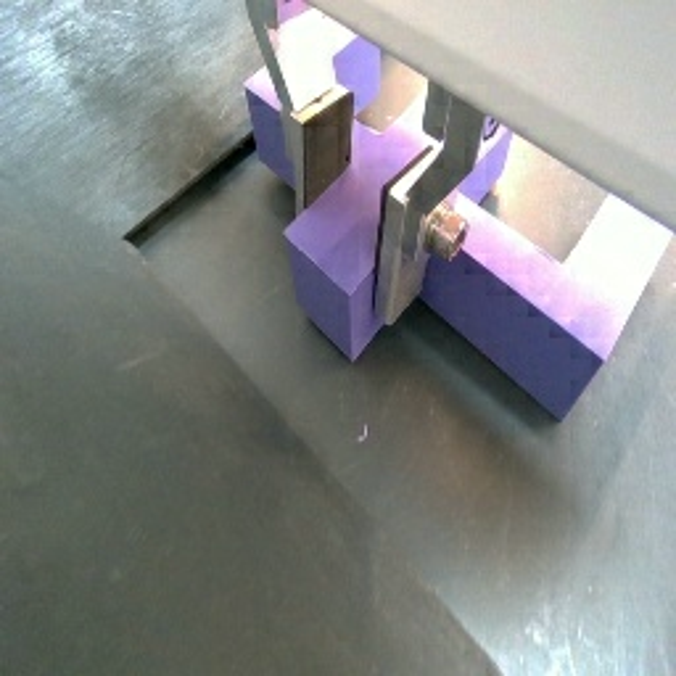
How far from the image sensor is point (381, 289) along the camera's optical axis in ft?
0.45

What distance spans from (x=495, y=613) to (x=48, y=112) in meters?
0.22

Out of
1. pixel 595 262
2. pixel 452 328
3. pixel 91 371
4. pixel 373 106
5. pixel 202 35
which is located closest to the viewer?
pixel 91 371

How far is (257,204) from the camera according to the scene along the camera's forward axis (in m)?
0.20

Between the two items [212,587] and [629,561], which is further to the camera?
[629,561]

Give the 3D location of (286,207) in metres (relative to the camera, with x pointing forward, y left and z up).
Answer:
(0.198, 0.021, 0.048)

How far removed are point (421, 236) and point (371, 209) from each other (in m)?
0.03

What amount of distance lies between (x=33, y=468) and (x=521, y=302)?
0.423 ft

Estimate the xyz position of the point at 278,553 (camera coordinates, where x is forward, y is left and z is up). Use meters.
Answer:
(0.090, 0.011, -0.035)

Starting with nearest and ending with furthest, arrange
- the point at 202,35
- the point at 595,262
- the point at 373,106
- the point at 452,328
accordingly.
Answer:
1. the point at 595,262
2. the point at 452,328
3. the point at 202,35
4. the point at 373,106

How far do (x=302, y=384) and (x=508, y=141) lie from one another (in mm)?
119

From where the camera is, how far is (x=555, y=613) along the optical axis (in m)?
0.11

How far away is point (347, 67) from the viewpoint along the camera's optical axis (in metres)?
0.20

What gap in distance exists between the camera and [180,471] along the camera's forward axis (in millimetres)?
93

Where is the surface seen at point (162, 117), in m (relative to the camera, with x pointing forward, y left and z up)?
(0.196, 0.080, 0.080)

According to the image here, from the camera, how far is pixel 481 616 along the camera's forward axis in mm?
113

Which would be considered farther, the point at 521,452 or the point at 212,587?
the point at 521,452

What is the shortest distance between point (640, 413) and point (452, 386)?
61mm

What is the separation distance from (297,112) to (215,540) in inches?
3.92

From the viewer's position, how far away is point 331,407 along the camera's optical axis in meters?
0.15

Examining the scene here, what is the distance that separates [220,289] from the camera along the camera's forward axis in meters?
0.18

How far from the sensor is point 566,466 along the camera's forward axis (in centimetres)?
13.0

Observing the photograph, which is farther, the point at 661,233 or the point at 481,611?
the point at 661,233
